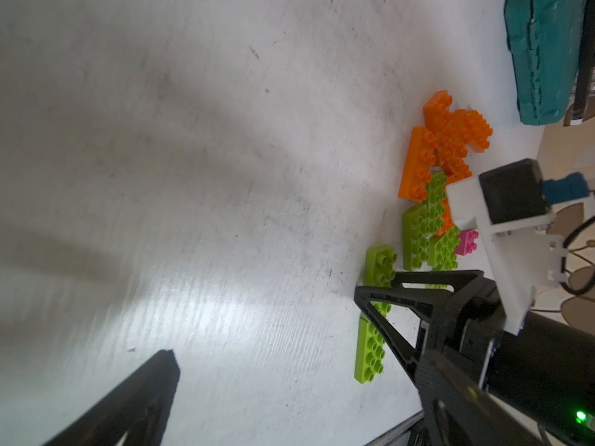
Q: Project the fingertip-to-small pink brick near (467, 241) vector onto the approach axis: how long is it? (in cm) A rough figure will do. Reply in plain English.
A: The approach-axis offset between the TCP and the small pink brick near (467, 241) is 22 cm.
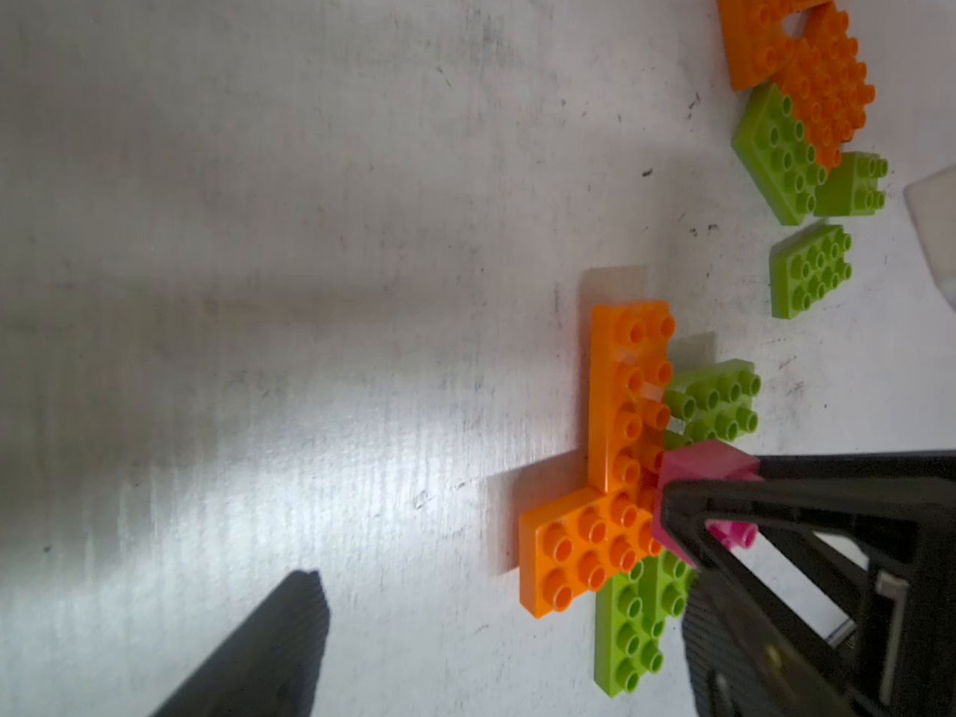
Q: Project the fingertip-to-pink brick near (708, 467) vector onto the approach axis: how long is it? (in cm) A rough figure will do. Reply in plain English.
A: The approach-axis offset between the TCP and the pink brick near (708, 467) is 7 cm.
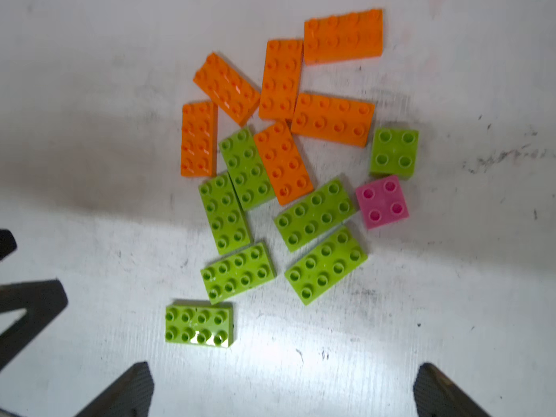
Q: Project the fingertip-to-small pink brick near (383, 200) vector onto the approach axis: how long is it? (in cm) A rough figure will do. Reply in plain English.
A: The approach-axis offset between the TCP and the small pink brick near (383, 200) is 13 cm.
